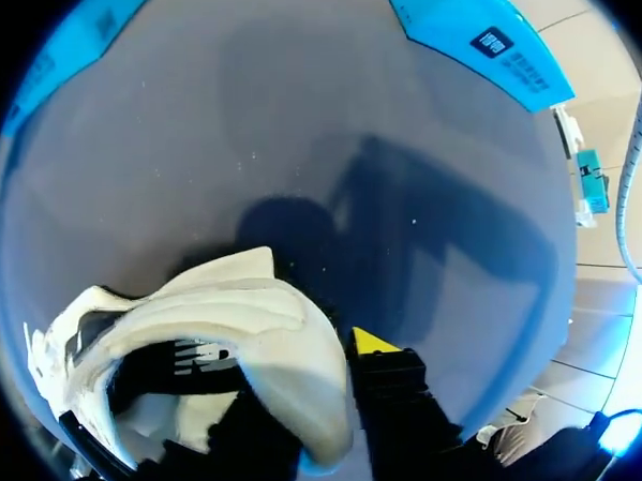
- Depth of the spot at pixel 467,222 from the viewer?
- 198 mm
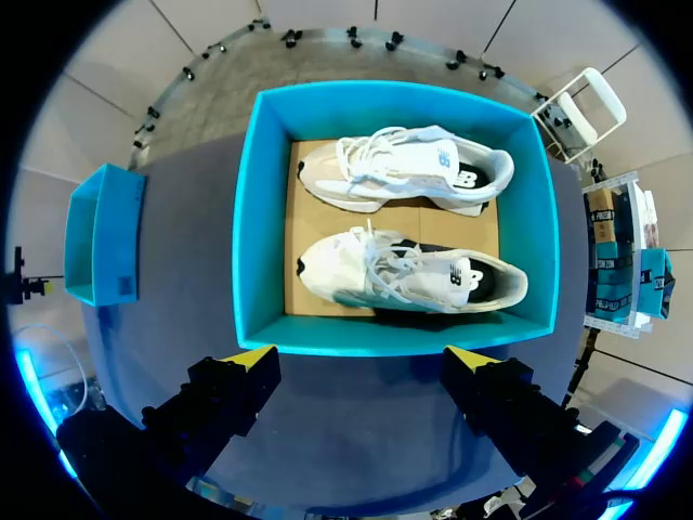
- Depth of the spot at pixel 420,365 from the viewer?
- 345 mm
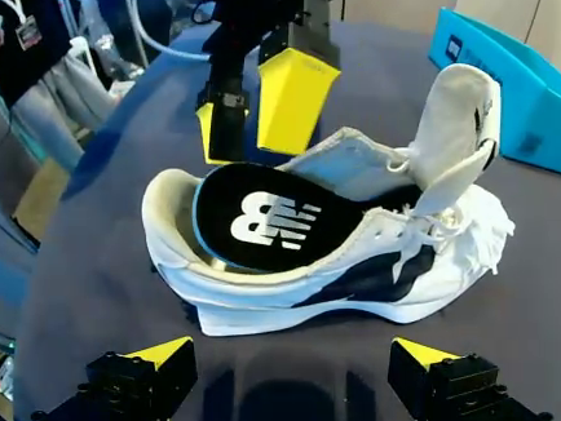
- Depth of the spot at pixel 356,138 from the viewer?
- 148 mm
